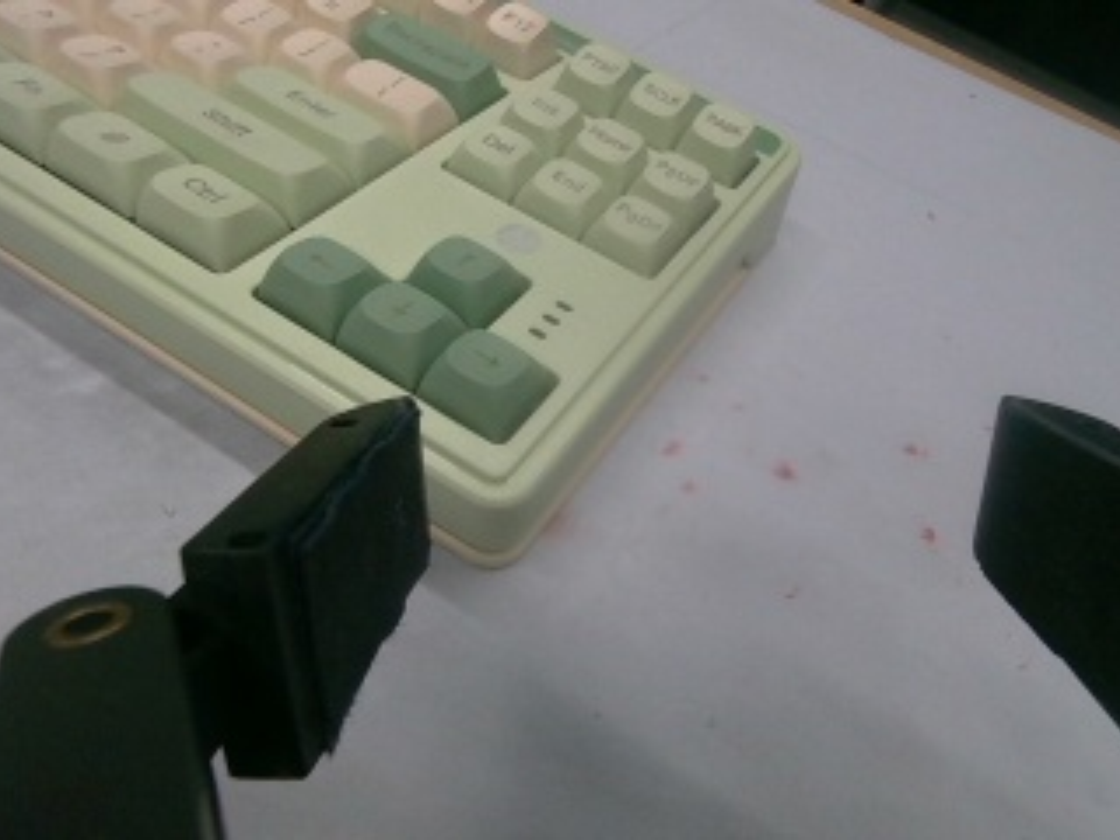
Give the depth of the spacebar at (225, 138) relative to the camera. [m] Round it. about 0.16 meters
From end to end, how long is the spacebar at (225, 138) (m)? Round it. about 0.05 meters
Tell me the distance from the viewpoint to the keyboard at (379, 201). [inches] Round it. about 7 inches
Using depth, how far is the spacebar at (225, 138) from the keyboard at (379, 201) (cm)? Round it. about 3 centimeters
